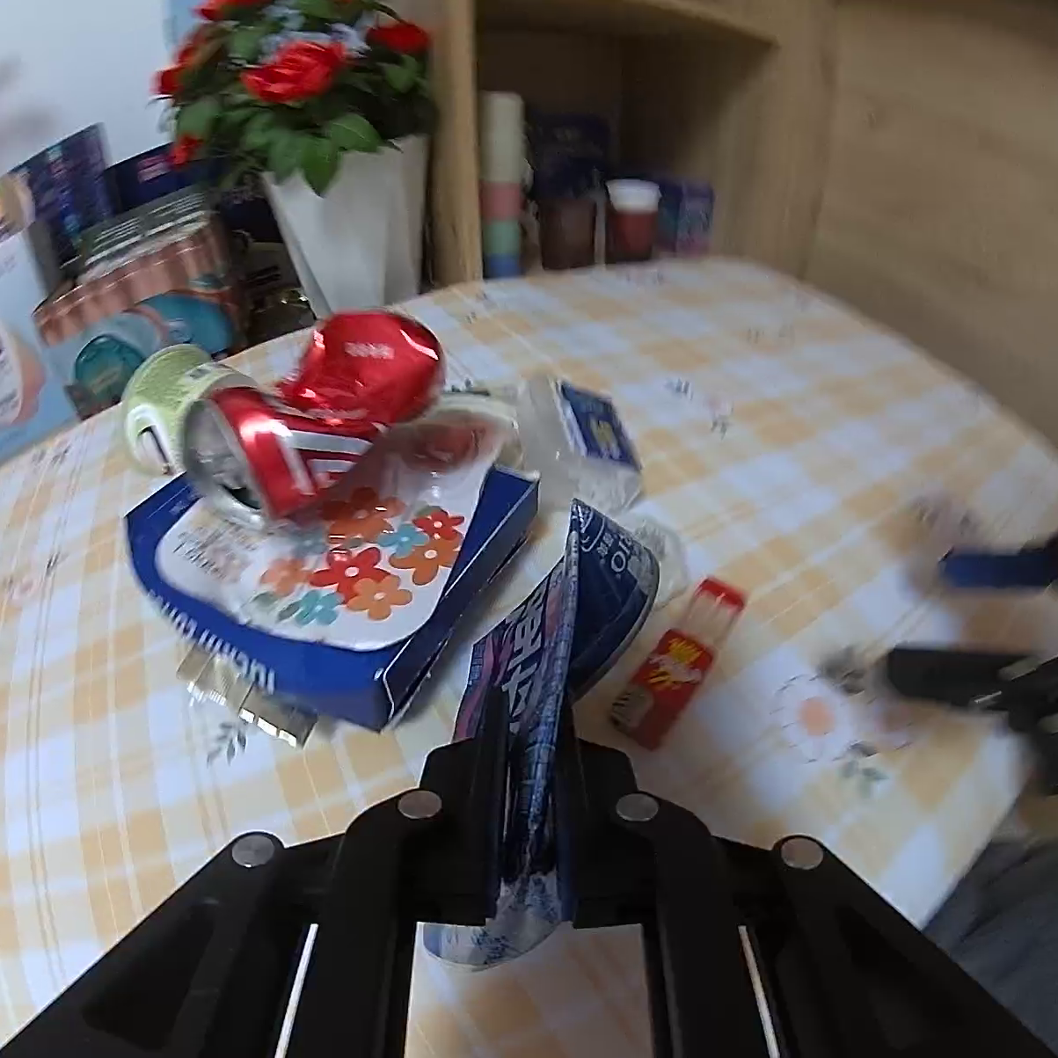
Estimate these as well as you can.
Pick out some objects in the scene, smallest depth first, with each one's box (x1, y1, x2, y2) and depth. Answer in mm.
- crushed red can: [182, 312, 443, 529], 150 mm
- blue cardboard box: [127, 468, 538, 730], 154 mm
- red flower plant: [310, 547, 390, 602], 177 mm
- clear plastic container: [516, 376, 642, 517], 246 mm
- white flower pot: [263, 135, 428, 317], 436 mm
- red cup: [606, 179, 660, 263], 551 mm

